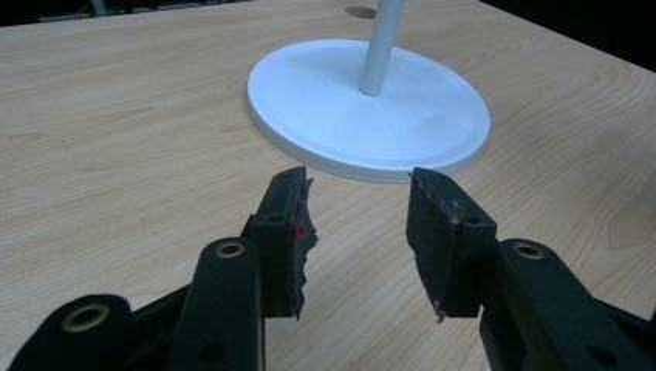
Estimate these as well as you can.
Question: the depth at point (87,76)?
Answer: 28.5 centimetres from the camera.

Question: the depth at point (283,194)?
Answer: 9.0 centimetres from the camera.

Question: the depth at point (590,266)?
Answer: 20.2 centimetres from the camera.

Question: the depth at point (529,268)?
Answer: 6.5 centimetres from the camera.

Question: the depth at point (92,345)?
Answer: 5.0 centimetres from the camera.

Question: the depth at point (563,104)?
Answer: 34.5 centimetres from the camera.

